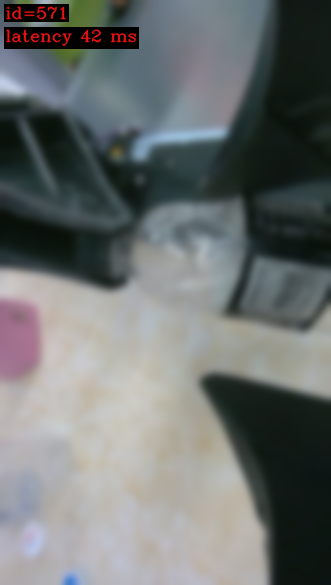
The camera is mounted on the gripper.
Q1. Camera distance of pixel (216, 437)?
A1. 271 millimeters

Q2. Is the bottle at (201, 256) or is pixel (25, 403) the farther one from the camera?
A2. Pixel (25, 403)

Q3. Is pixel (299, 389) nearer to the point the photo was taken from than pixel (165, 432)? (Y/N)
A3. Y

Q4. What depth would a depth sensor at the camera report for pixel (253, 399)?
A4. 112 millimeters

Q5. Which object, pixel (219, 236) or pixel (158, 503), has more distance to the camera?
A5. Pixel (158, 503)

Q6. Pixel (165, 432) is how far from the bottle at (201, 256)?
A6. 241 millimeters

